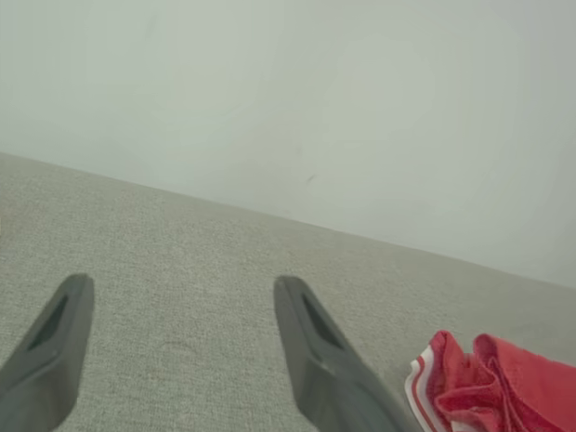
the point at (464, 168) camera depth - 74.0cm
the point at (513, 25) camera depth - 66.6cm
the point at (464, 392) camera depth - 24.8cm
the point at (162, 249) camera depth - 32.4cm
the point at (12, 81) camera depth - 51.4cm
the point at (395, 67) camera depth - 64.7cm
